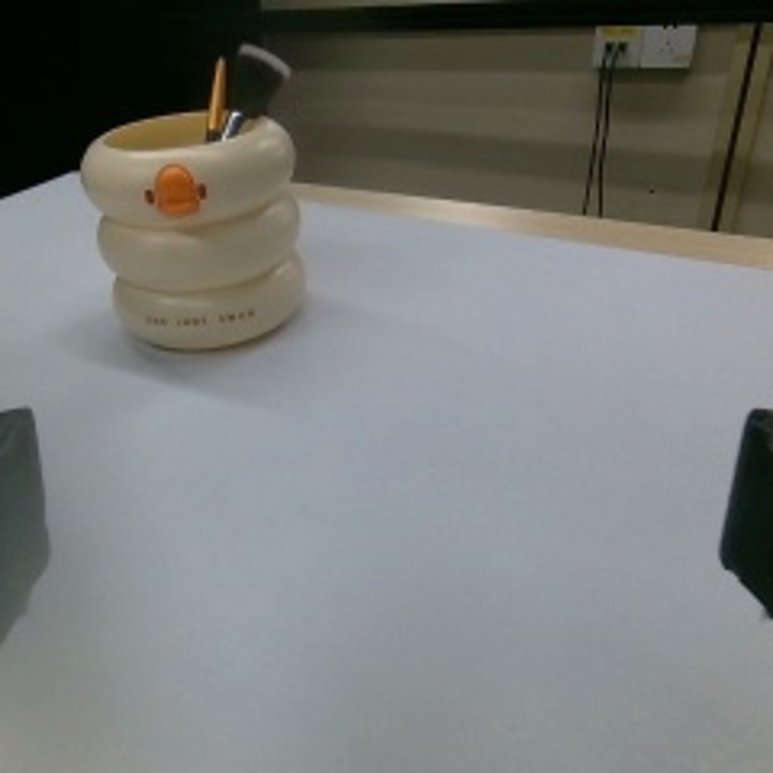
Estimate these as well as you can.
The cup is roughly 10 centimeters across.
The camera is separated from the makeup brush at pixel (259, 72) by 34 centimeters.
